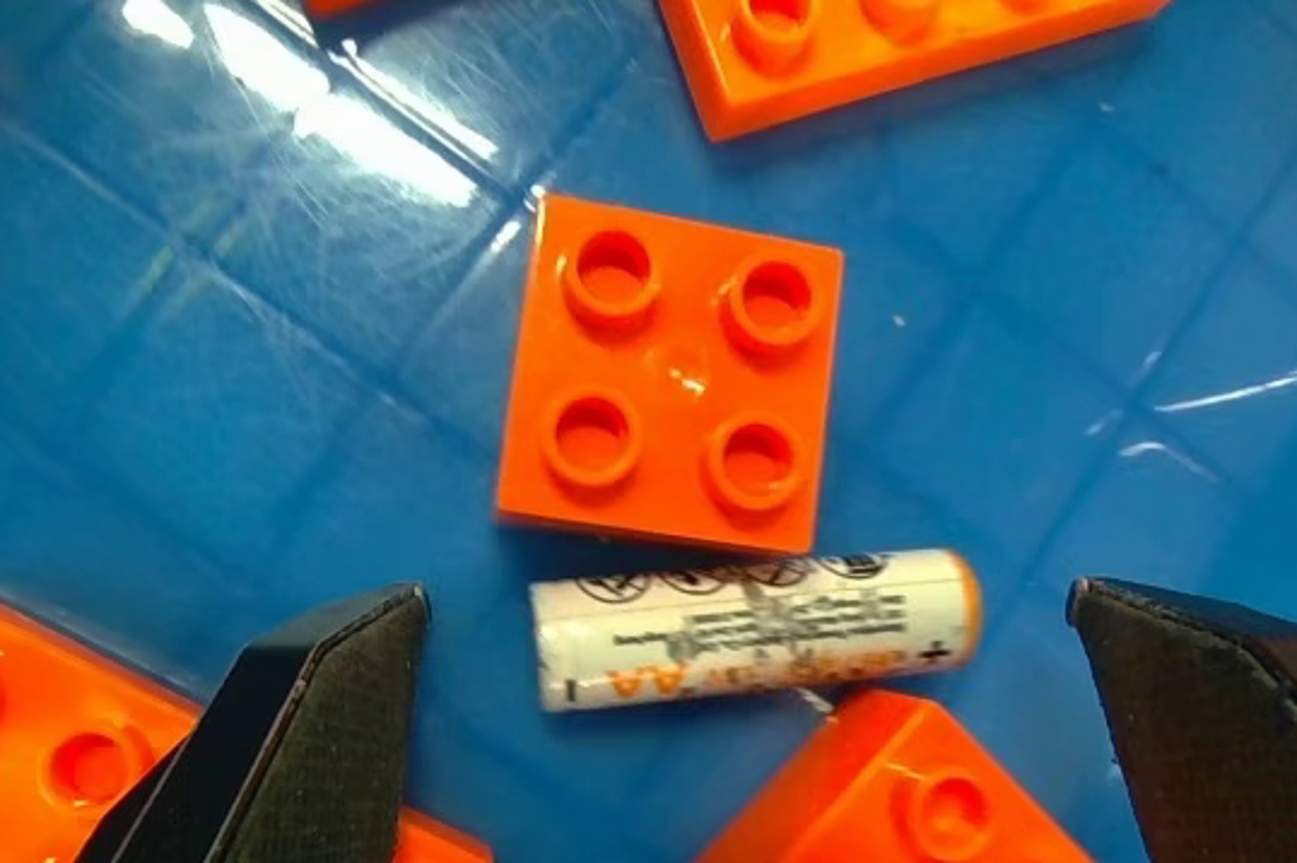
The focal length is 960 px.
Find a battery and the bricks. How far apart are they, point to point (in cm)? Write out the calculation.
Battery: pixel (753, 627), depth: about 10.2 cm
Bricks: pixel (673, 377), depth: about 9.7 cm
Gap across the image: about 2.7 cm
Depth gap = 10.2 - 9.7 = 0.5 cm
Straight-line distance = sqrt(gap across the image^2 + depth gap^2) = sqrt(2.7^2 + 0.5^2) = 2.7 cm
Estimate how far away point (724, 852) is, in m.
0.109
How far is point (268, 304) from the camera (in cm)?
10.8
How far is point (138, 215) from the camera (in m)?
0.106
